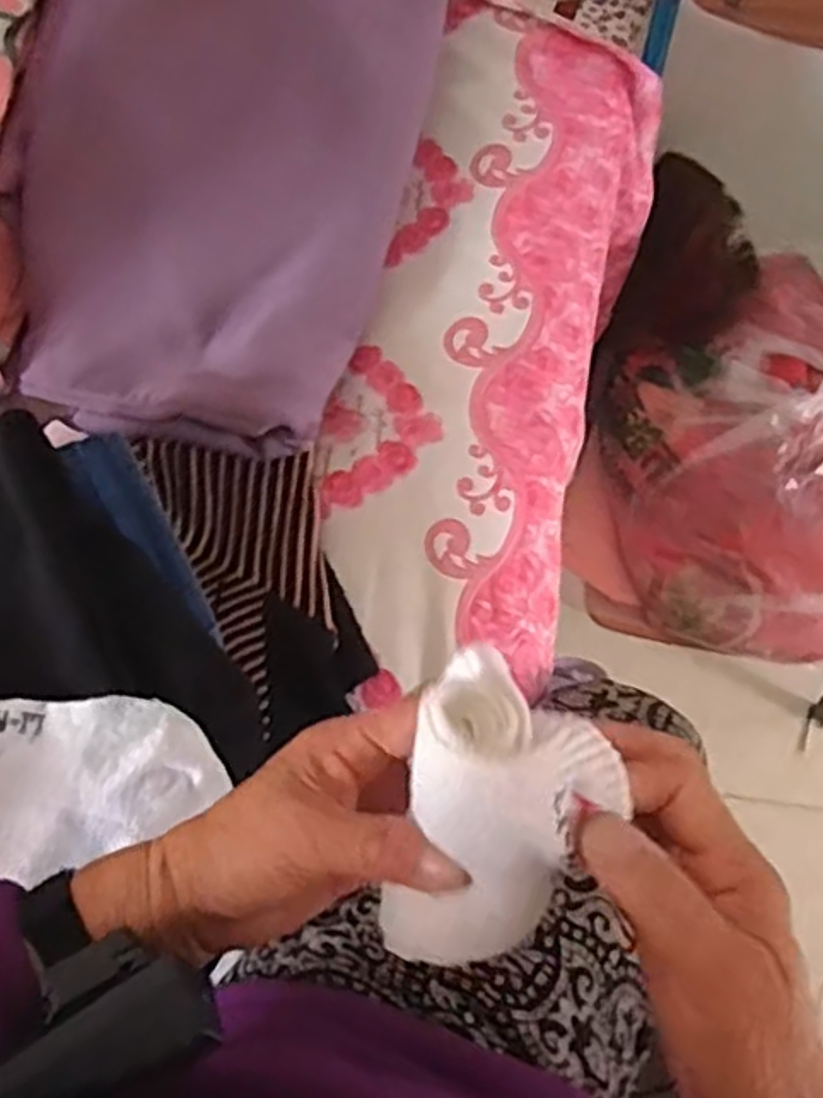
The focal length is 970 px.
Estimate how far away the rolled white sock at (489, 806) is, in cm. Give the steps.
Edge pixels: (583, 719), (392, 954)
Real size ≈ 10.1 cm
Apparent size = sqrt((583 - 392)^2 + (954 - 719)^2) = 303 px
Distance from the camera = focal length * real size / apparent size = 970 * 10.1 / 303 = 32.3 cm
